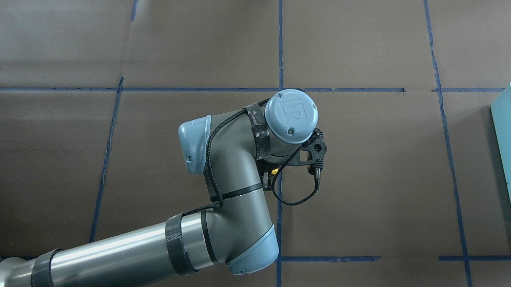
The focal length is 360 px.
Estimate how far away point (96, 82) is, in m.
0.90
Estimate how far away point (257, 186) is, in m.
0.50
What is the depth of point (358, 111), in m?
0.88
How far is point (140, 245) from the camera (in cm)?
46.4
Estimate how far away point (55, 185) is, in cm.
80.5
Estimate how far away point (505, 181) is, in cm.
81.5
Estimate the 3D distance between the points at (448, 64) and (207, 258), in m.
0.78
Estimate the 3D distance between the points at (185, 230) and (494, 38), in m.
0.93
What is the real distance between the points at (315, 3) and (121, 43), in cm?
53.1
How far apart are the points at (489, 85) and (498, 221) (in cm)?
33.8
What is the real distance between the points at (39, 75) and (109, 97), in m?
0.19
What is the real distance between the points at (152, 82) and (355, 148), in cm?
52.8
